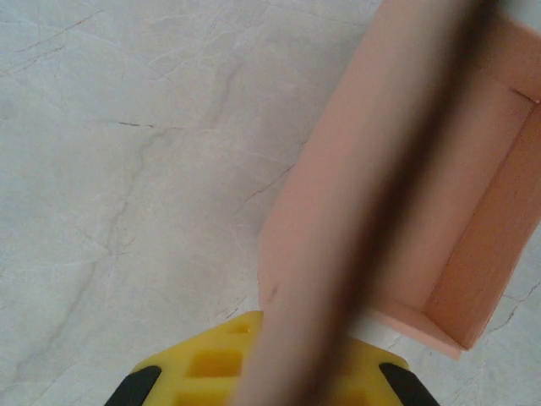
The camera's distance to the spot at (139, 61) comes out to 0.176 meters.
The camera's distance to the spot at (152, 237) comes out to 0.176 meters.
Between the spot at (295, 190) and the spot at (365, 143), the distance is 0.050 meters.
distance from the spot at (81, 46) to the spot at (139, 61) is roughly 0.030 meters
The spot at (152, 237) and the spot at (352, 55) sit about 0.154 meters from each other.
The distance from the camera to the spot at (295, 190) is 0.187 meters.
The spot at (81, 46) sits 0.172 meters from the camera.
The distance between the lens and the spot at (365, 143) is 0.193 meters.
